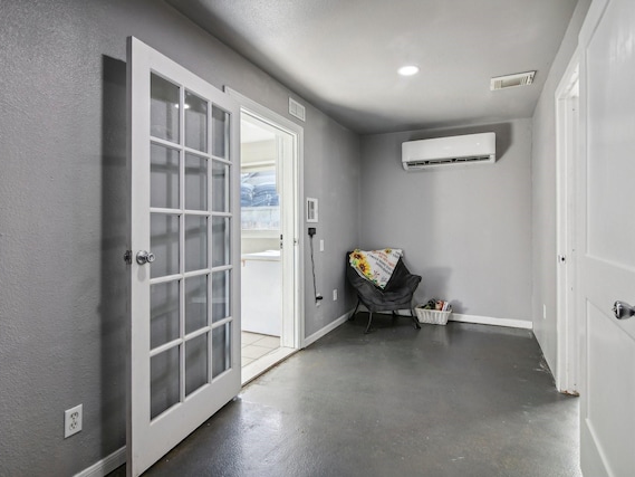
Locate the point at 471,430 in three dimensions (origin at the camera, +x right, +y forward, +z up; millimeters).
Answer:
(819, 2016, -1020)

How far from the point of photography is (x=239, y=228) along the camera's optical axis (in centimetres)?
244

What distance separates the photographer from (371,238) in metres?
4.82

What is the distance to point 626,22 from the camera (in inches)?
42.0

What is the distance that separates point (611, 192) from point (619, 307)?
401 mm

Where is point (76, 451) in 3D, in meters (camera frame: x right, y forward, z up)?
(-0.98, 1.57, -0.87)

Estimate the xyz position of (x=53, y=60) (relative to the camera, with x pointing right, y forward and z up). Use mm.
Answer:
(-1015, 1479, 681)

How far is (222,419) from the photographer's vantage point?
2.17 metres

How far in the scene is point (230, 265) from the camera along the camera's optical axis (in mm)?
2351

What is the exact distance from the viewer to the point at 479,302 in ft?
14.1

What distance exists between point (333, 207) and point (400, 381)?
2004 mm

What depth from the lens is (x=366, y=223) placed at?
4844mm

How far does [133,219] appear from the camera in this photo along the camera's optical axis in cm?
162

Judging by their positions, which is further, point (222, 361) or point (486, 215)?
point (486, 215)

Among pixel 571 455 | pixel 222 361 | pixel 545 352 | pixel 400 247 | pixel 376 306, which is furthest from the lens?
pixel 400 247

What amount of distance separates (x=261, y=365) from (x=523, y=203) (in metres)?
3.21

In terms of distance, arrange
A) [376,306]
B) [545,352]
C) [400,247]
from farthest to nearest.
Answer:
[400,247] → [376,306] → [545,352]

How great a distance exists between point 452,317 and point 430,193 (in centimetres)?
147

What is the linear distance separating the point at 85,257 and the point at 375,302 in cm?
289

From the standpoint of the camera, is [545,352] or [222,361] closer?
[222,361]

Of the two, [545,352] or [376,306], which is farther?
[376,306]

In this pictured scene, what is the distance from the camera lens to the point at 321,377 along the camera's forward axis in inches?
110

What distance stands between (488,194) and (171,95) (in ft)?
11.6
